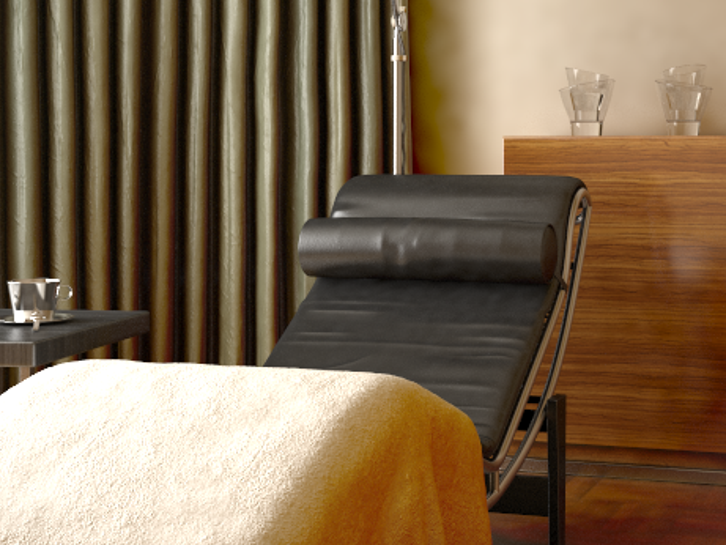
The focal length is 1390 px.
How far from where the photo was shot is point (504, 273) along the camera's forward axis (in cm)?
292

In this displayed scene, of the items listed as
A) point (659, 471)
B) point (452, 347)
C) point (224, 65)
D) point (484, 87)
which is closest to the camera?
point (452, 347)

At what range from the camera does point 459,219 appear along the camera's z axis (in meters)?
2.99

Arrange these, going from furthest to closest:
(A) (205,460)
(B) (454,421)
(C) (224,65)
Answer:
1. (C) (224,65)
2. (B) (454,421)
3. (A) (205,460)

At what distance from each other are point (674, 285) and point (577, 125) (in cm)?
52

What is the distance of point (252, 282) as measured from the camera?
13.1 feet

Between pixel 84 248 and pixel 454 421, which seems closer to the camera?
pixel 454 421

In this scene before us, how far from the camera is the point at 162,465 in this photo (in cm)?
190

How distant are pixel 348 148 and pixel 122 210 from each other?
2.12 feet

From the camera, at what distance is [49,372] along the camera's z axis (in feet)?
7.33

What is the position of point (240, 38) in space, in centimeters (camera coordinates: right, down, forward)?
(-34, -64, 386)

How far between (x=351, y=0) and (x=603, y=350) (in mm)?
1249

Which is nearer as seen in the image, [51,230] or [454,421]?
[454,421]

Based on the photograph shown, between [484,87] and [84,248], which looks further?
[484,87]

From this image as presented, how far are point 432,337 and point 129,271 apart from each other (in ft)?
3.85

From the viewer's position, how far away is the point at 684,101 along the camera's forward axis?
11.7 feet

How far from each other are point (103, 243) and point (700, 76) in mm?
1628

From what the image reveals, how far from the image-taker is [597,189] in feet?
11.8

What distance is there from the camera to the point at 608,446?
12.0ft

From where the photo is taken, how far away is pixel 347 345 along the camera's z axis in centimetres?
294

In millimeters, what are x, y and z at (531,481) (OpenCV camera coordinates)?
(354, 437, 2929)

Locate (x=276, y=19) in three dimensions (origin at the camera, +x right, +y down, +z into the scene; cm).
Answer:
(-24, -70, 386)

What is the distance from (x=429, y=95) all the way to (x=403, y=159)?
29.5 inches
